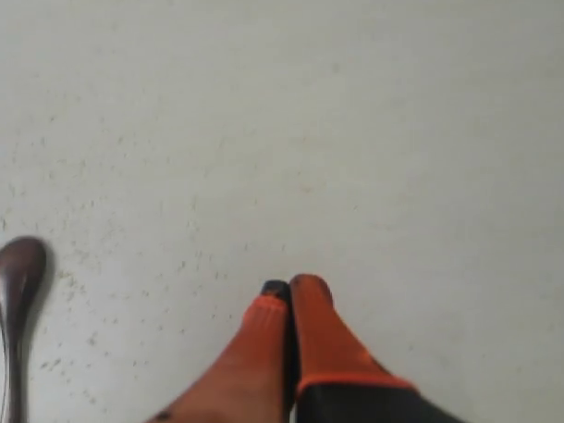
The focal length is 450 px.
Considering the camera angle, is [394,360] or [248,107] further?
[248,107]

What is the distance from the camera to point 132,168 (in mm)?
349

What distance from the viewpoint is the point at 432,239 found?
286 millimetres

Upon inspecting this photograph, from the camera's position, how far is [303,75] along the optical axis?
352mm

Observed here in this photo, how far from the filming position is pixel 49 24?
16.91 inches

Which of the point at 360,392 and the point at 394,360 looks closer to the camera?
the point at 360,392

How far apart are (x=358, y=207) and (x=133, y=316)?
16.5 centimetres

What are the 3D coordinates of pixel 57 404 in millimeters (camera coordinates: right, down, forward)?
(-141, 121, 296)

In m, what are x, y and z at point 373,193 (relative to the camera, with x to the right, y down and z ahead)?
(0.061, -0.012, 0.304)

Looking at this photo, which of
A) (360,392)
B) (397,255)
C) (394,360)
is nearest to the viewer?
(360,392)

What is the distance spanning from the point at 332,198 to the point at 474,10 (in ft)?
0.620

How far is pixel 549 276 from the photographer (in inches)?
10.41

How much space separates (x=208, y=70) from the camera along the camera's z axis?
0.372 m

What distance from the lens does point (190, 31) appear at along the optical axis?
393mm

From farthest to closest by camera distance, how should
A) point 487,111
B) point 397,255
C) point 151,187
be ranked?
point 151,187 > point 487,111 > point 397,255

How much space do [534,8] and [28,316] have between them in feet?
1.403

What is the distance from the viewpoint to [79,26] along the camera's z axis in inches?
16.55

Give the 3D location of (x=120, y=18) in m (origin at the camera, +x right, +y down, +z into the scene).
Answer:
(-0.148, -0.177, 0.415)

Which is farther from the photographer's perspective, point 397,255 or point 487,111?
point 487,111

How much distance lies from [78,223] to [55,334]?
3.09 inches

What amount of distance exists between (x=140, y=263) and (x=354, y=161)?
165mm

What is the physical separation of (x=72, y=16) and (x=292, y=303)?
17.00 inches

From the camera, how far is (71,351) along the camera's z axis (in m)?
0.306
